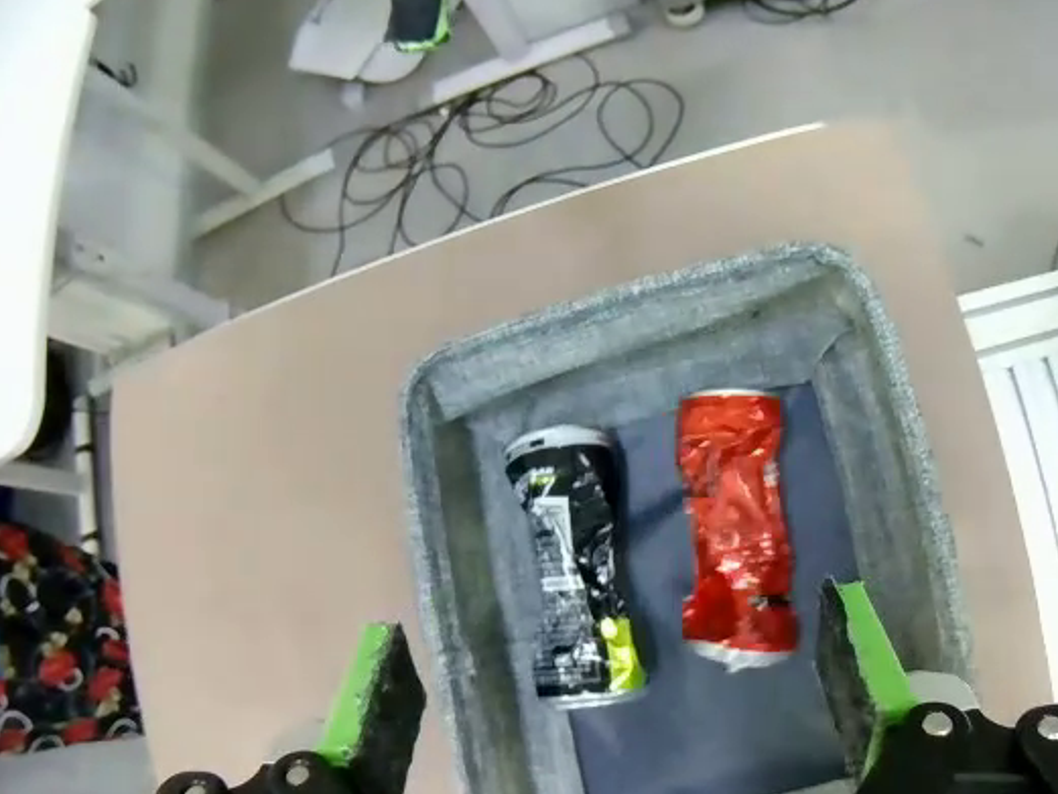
grip width for the red can (cm): 4
max dimension of the red can (cm): 12
distance camera to the red can (cm): 33
